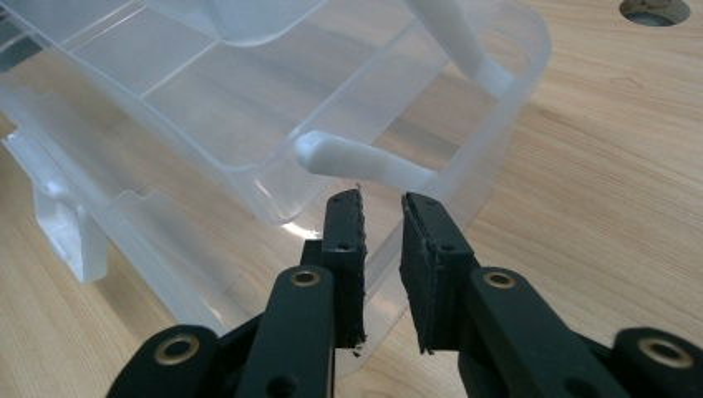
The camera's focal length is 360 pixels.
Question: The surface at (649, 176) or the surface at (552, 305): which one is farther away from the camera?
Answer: surface at (649, 176)

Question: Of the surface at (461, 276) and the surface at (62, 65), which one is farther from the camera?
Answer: surface at (62, 65)

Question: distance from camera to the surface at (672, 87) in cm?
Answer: 25.5

